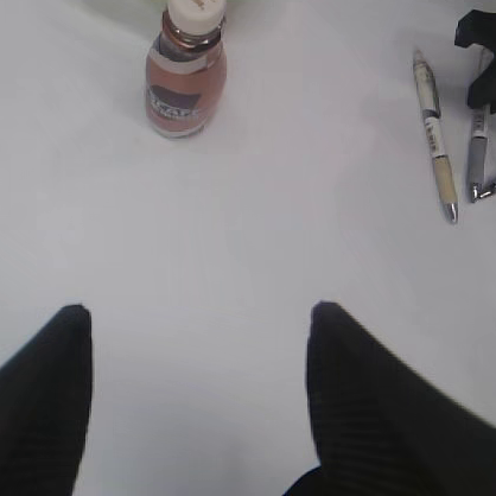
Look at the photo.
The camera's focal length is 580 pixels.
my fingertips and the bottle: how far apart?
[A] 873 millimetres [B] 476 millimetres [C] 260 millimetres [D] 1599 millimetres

[C] 260 millimetres

